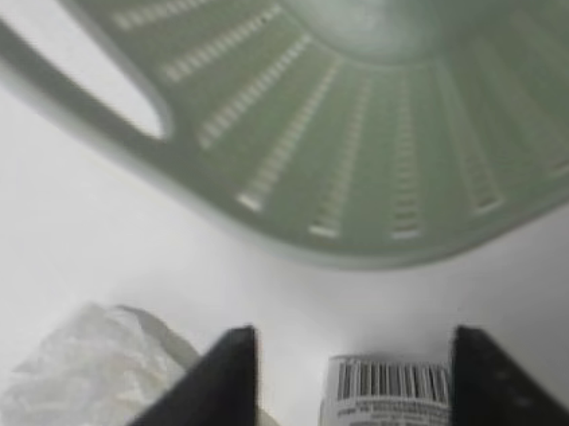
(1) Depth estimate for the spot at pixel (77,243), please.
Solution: around 20.2 centimetres
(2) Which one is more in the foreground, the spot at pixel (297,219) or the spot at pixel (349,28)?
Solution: the spot at pixel (297,219)
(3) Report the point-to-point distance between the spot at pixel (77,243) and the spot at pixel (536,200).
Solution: around 15.1 centimetres
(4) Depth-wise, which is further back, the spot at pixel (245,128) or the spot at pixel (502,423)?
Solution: the spot at pixel (245,128)
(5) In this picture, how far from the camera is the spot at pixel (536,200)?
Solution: around 8.3 centimetres
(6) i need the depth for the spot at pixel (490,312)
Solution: around 18.7 centimetres
